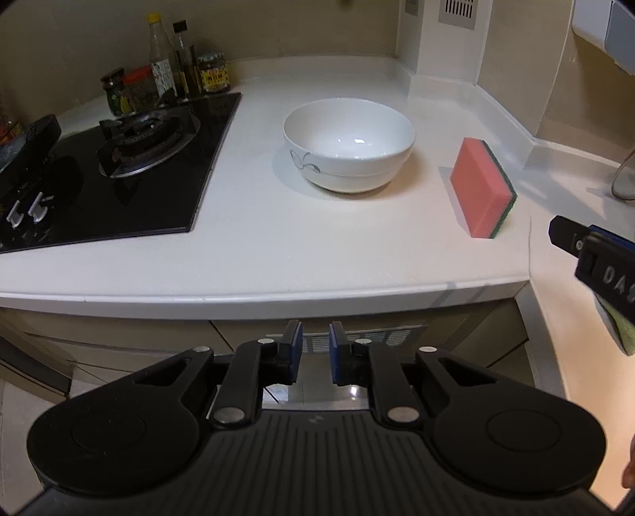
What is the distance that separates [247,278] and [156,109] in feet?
1.453

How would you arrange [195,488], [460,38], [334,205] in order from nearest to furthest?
[195,488] < [334,205] < [460,38]

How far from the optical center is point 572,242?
0.431 ft

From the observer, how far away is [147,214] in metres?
0.340

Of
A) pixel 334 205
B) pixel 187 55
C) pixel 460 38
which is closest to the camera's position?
pixel 334 205

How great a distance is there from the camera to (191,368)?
0.249 feet

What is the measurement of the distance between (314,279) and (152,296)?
17.0cm

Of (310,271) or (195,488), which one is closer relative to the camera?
(195,488)

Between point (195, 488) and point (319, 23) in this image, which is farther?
point (319, 23)

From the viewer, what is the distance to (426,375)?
7.7cm

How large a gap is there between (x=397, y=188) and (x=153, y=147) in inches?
15.67

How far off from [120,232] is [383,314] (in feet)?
1.127

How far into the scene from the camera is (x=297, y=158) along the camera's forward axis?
0.317m

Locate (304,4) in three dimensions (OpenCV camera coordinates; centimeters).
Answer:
(-3.3, -57.6, 48.3)

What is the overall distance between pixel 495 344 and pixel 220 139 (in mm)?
527

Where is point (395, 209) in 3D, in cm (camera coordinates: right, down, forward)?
(9.1, -6.0, 34.3)

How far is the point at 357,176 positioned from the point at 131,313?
0.954ft

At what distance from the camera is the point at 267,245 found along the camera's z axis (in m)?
0.312

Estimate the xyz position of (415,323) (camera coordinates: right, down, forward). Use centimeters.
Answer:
(11.6, 7.7, 34.0)

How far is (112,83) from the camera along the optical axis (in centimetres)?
49.0

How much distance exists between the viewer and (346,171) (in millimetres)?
297

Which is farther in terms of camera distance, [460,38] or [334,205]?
[460,38]

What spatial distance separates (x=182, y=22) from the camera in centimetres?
43.0
